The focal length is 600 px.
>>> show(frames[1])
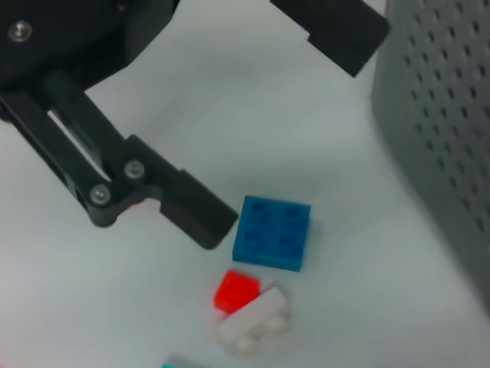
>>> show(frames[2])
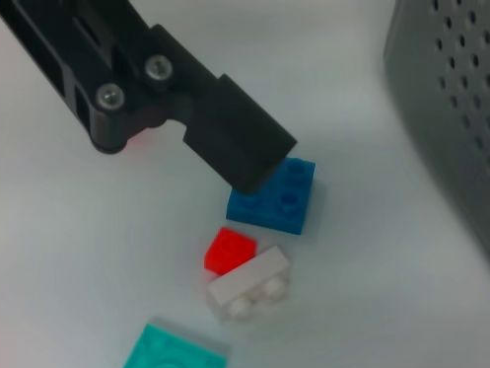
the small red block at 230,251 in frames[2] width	0.6 in
